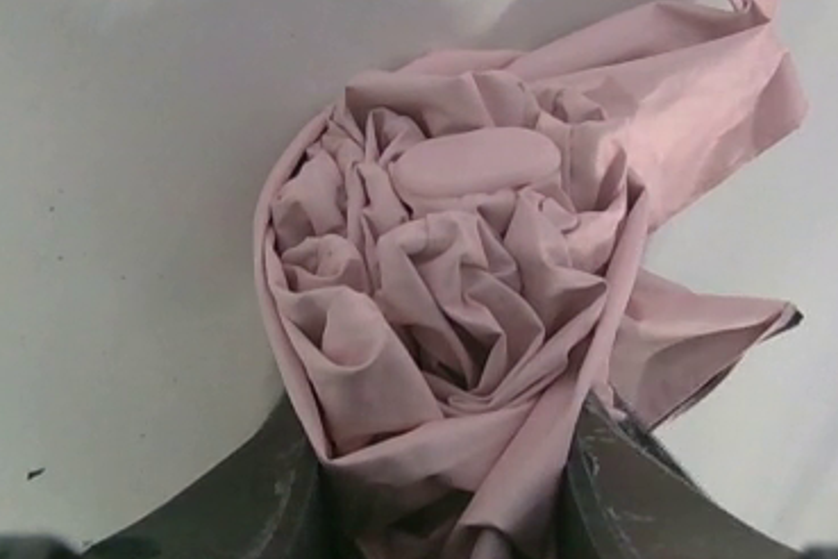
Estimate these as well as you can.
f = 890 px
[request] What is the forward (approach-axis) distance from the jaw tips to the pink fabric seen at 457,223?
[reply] Approximately 0.5 cm
